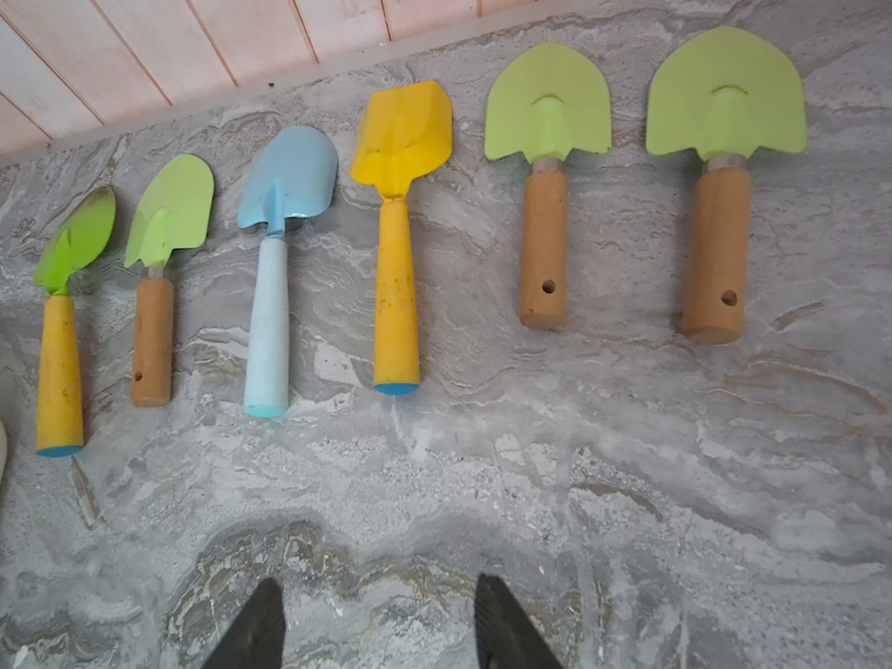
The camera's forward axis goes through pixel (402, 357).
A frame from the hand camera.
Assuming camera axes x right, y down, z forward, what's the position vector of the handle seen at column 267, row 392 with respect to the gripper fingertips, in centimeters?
-6.7, -3.0, 15.6
